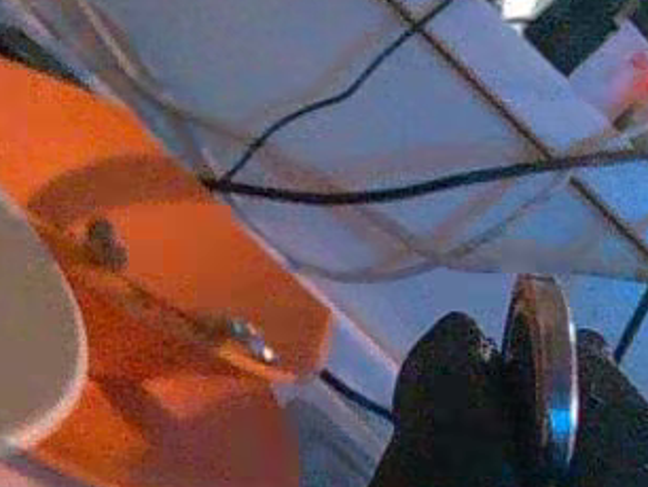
camera distance: the spot at pixel (378, 83) less than the spot at pixel (632, 479)?
No.
How far away from the viewer does the spot at pixel (428, 197) sit (inches)?
20.4
Quick one: depth of the spot at pixel (367, 325) (inches)?
21.2
